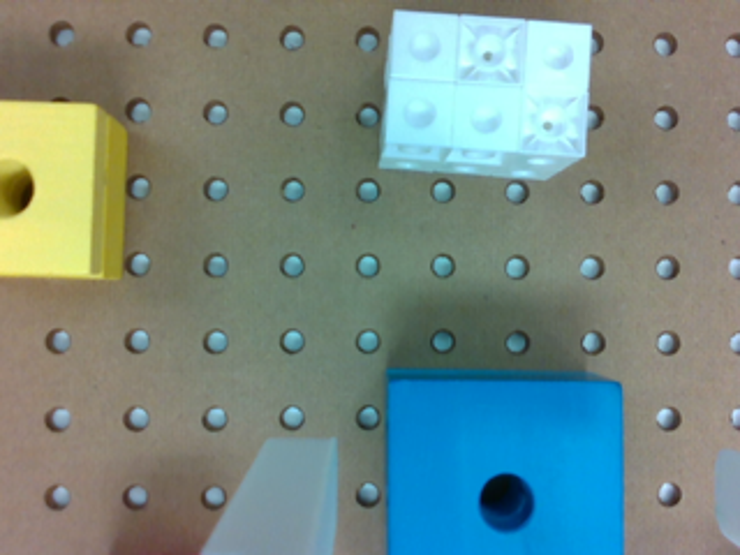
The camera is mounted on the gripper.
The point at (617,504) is 3.1 cm above the table.
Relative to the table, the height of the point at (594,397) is 3.1 cm.
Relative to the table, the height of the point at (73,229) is 3.1 cm.
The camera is 23.9 cm above the table.
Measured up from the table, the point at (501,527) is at 2.7 cm.
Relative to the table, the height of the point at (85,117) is 3.1 cm.
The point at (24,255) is 3.1 cm above the table.
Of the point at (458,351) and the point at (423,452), the point at (458,351) is lower.
